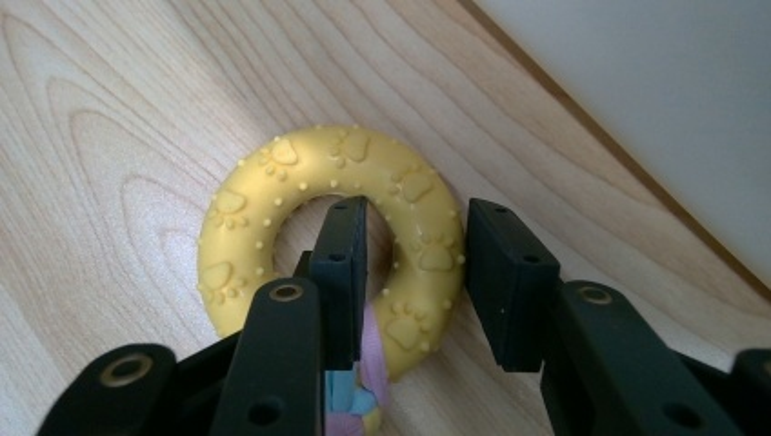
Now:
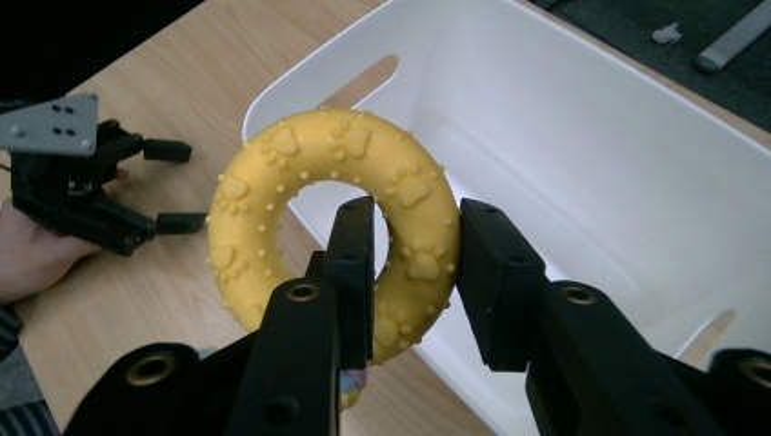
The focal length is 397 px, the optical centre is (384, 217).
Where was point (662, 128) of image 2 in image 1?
out of view
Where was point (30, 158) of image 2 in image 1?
out of view
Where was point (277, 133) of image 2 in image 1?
moved
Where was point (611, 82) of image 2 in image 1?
out of view
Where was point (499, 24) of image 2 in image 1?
out of view
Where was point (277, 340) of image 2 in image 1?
on the gripper
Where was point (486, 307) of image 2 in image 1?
on the gripper
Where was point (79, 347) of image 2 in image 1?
out of view
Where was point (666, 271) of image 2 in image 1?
out of view
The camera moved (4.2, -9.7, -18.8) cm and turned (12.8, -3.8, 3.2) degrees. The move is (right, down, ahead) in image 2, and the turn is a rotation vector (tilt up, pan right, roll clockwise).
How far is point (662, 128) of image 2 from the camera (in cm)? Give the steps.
In image 1: out of view, so can't triangulate
Depth: about 21.3 cm
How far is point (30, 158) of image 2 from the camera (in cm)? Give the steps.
In image 1: out of view, so can't triangulate
Depth: about 26.3 cm
